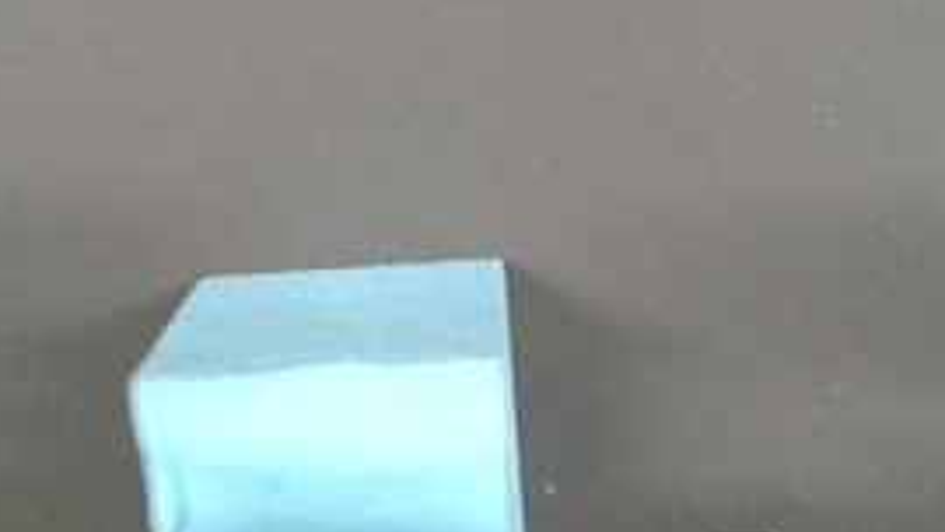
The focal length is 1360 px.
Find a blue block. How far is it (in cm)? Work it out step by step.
Pixel: (330, 505)
Edge pixels: (147, 521), (524, 494)
Span in pixels = sqrt((524 - 147)^2 + (521 - 494)^2) = 378 px
Actual span: about 5.4 cm
Distance = focal length * actual span / span in pixels = 1360 * 5.4 / 378 = 19.4 cm
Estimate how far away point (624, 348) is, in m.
0.259
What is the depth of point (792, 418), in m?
0.260
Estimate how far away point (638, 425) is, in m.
0.261
